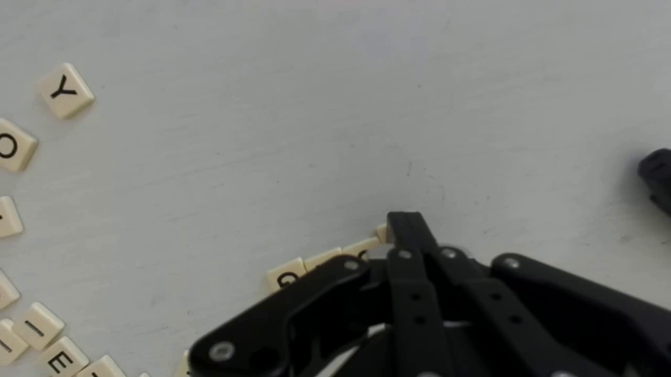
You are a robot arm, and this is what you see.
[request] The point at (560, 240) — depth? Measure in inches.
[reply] 7.1 inches
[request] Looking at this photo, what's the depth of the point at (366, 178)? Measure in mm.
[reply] 179 millimeters
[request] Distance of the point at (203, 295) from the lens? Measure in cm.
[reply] 19.1 centimeters
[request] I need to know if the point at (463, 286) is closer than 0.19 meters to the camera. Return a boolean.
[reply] True
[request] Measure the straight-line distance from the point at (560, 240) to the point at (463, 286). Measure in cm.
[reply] 10.6 centimeters
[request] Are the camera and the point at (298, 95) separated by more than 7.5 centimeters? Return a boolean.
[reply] True
